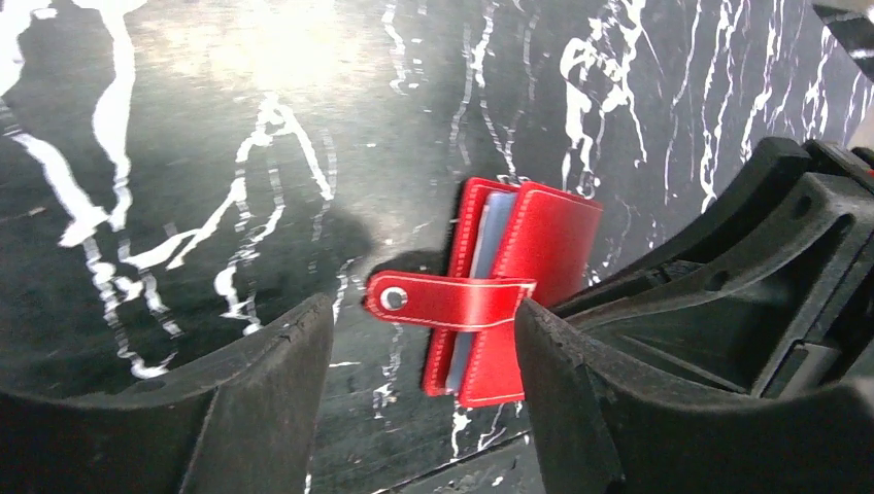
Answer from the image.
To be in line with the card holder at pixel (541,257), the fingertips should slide 5 cm right.
